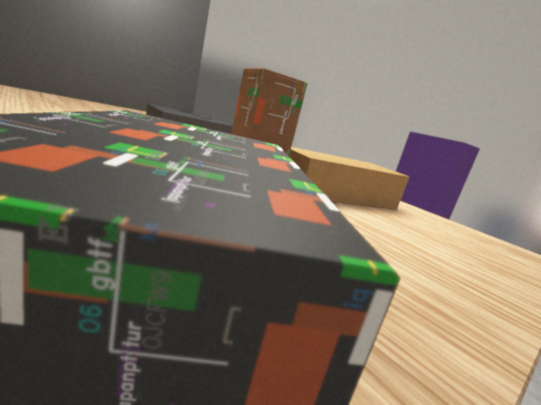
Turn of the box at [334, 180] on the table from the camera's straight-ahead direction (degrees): 65
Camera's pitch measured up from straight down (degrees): 74
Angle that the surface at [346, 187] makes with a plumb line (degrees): 0
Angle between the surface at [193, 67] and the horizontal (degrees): 90
